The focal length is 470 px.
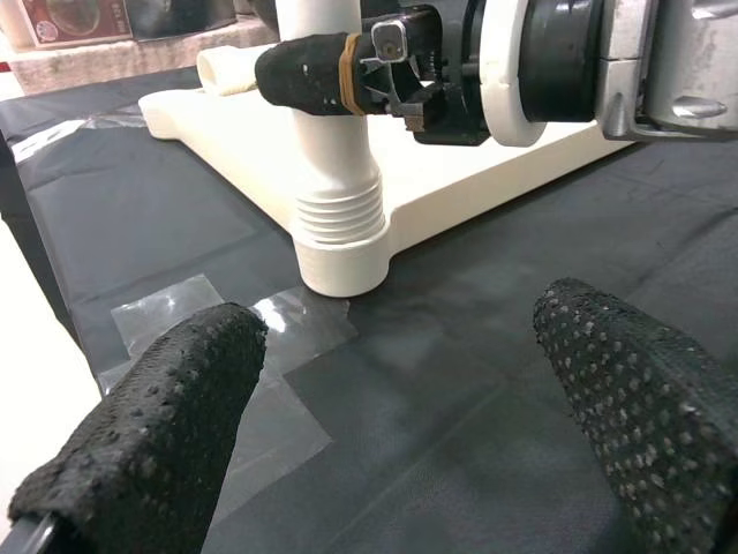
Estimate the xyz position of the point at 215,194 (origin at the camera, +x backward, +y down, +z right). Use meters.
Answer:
(-0.425, -0.071, -0.149)

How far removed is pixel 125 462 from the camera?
2.18 inches

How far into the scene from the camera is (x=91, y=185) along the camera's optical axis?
0.444m

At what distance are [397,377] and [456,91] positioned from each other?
0.142 meters

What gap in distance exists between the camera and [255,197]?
1.217 feet

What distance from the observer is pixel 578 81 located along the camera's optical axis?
14.7 cm

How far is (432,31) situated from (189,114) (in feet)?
1.250

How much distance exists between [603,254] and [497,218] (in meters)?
0.081

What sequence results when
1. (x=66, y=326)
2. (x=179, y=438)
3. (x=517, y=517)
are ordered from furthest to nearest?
(x=66, y=326), (x=517, y=517), (x=179, y=438)

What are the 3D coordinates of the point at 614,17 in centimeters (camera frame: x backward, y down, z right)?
(-13.6, -7.5, 7.0)

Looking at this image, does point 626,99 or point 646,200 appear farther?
point 646,200

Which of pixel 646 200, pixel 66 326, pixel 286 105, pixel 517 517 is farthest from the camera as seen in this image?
pixel 646 200

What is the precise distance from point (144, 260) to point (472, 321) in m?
0.244

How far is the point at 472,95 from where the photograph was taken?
0.553ft

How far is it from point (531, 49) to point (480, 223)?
20.9 centimetres

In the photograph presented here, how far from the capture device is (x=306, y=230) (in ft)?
0.914

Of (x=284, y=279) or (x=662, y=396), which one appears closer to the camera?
(x=662, y=396)

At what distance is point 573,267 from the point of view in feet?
0.999

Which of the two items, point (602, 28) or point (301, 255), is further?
point (301, 255)

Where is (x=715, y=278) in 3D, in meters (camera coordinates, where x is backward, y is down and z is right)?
(-0.286, 0.005, 0.212)

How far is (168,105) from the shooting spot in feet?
1.602

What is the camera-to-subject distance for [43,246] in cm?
36.1

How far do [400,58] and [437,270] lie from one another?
17.0 centimetres
